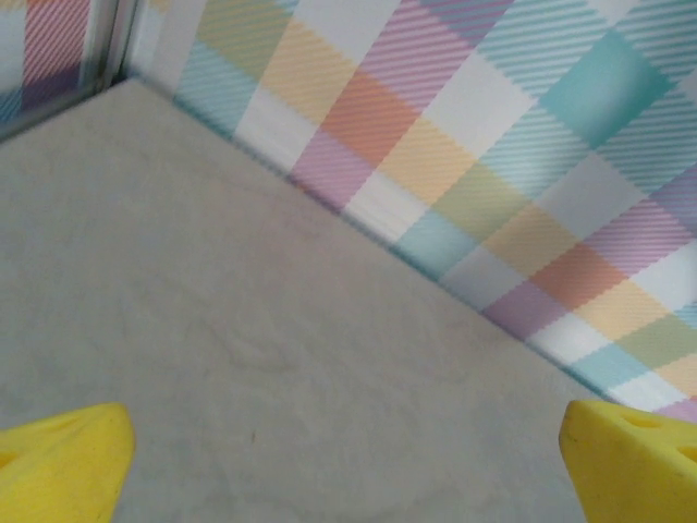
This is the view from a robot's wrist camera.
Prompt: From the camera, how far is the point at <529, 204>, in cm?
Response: 52.7

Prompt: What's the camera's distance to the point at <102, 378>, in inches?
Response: 12.2

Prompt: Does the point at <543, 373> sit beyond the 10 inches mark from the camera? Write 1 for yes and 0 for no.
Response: 1

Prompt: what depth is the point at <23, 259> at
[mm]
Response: 328

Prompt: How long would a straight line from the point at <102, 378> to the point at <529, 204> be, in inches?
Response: 19.2

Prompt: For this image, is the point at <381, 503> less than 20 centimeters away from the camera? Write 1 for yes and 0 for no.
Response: 0

